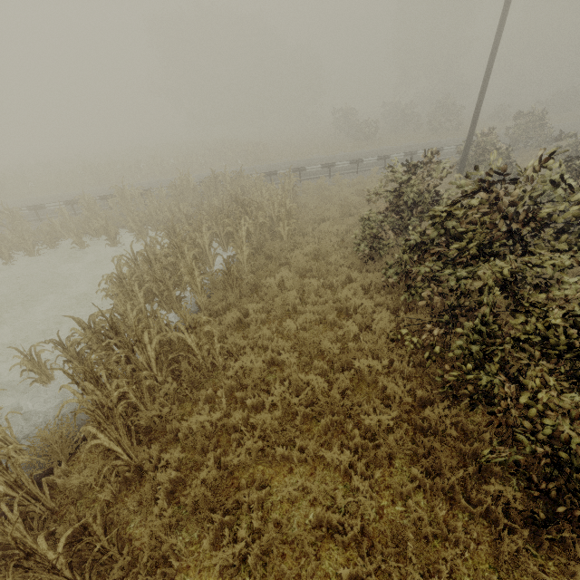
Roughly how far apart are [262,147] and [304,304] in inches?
960

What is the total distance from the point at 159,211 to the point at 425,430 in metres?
14.4

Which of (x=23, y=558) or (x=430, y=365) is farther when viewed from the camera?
(x=430, y=365)

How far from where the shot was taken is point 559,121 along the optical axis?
30906 mm

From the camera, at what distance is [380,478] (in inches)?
173

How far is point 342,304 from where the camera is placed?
7.63 meters

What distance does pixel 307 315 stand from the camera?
725 cm

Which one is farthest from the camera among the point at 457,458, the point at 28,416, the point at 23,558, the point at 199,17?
the point at 199,17

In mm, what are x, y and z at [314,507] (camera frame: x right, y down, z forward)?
(358, 3132, 4168)

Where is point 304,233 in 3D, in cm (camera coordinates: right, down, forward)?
(63, -238, 1221)

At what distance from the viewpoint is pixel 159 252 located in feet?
27.7

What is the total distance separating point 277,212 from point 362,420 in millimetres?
9111

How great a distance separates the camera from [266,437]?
4.64 m

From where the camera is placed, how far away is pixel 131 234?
1501 centimetres

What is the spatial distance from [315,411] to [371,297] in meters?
3.85

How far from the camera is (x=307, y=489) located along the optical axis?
4332mm

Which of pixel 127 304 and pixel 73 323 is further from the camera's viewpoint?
pixel 73 323

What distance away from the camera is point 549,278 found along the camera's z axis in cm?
459

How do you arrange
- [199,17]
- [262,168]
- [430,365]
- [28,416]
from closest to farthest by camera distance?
[430,365]
[28,416]
[262,168]
[199,17]

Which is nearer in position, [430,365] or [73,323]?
[430,365]
